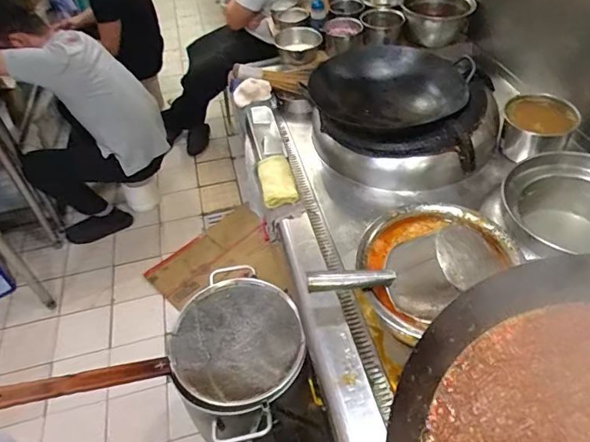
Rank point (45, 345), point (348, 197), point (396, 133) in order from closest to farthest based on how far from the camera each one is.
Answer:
1. point (396, 133)
2. point (348, 197)
3. point (45, 345)

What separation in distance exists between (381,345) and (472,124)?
2.016 ft

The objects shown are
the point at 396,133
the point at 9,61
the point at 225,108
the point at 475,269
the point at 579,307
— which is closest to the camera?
the point at 579,307

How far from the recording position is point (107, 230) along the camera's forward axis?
217.1cm

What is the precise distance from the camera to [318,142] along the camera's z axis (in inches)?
52.36

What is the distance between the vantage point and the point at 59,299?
194.7 centimetres

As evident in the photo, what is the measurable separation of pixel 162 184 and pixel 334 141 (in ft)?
4.493

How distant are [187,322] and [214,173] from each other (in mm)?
1410

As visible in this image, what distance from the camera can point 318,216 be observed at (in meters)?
1.182

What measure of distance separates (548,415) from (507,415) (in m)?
0.053

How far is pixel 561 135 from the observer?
115.7 cm

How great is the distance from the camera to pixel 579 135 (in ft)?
4.372

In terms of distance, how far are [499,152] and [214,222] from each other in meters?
1.343

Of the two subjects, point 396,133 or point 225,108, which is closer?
point 396,133

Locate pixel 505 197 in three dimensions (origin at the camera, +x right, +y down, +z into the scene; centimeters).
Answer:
(49.1, -5.5, 104.3)

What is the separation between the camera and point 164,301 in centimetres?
189.9

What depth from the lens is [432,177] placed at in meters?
1.205

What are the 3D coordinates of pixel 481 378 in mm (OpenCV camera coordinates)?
(265, 222, 646)

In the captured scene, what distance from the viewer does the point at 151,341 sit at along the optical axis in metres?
1.808

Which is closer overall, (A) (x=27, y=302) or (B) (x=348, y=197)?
(B) (x=348, y=197)

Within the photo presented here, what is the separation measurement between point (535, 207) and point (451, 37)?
80.2 cm

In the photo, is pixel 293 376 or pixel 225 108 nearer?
pixel 293 376

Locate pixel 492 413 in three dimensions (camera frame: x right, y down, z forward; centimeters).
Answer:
(26.7, 25.7, 61.4)
